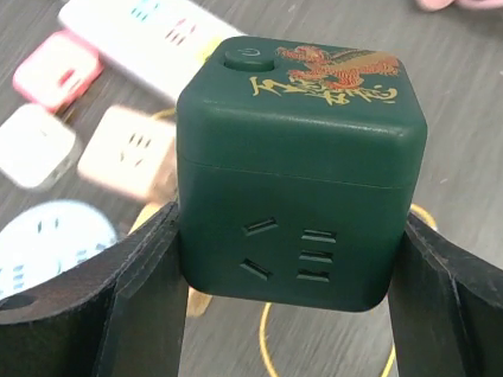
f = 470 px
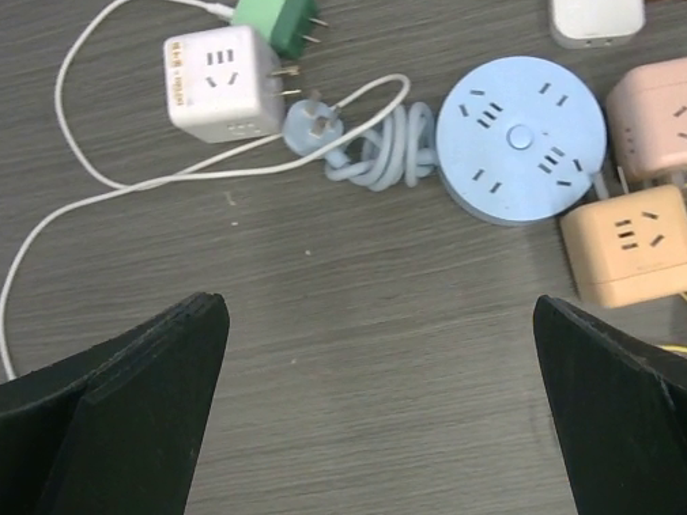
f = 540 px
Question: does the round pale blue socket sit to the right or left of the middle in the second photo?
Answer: Right

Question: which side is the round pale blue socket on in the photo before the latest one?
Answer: Left

